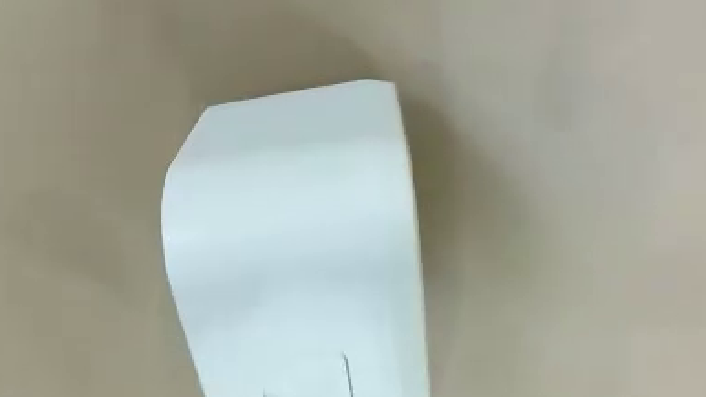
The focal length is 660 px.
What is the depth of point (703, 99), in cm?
17.4
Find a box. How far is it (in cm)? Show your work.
Location: (308, 343)
Opposite edges: (191, 354), (424, 333)
Size in pixels = √((424 - 191)² + (354 - 333)²) = 234 px
Physical size ≈ 4.7 cm
Depth = focal length × physical size / size in pixels = 660 × 4.7 / 234 = 13.3 cm
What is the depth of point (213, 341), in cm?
13.2
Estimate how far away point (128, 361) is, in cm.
22.8
